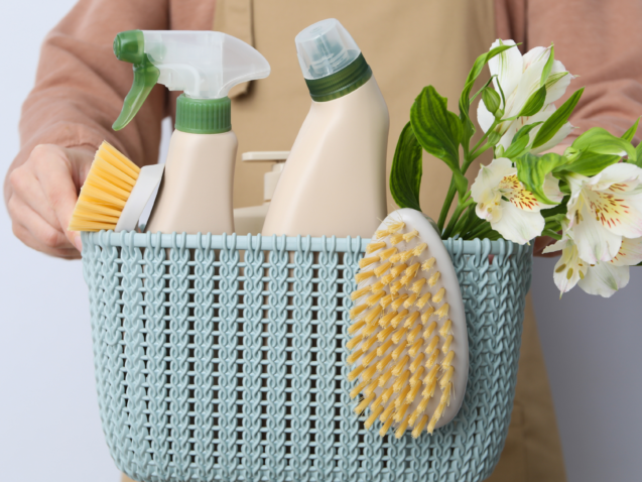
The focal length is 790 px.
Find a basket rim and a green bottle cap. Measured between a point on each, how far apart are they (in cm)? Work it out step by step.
Basket rim: pixel (278, 242), depth ~ 47.9 cm
Green bottle cap: pixel (340, 81), depth ~ 49.0 cm
Difference across the image ~ 10.7 cm
Depth difference = 49.0 - 47.9 = 1.1 cm
Total distance = sqrt(difference across the image**2 + depth difference**2) = sqrt(10.7**2 + 1.1**2) = 10.8 cm
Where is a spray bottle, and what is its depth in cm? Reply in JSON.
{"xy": [194, 121], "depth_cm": 50.2}
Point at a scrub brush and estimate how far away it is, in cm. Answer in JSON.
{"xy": [408, 330], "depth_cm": 47.2}
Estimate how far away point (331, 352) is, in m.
0.486
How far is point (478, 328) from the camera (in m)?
0.495
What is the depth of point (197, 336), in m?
0.490
